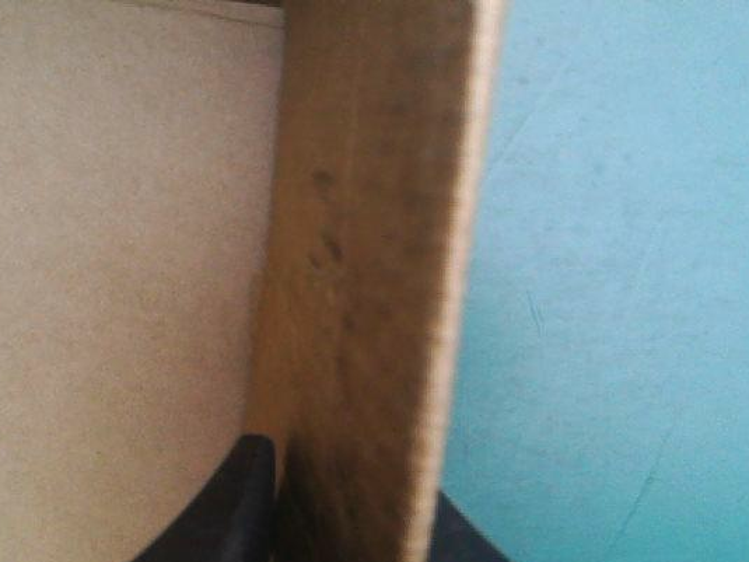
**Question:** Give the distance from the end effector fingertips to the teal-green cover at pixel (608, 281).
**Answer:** roughly 104 mm

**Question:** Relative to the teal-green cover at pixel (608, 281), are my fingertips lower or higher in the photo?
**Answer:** lower

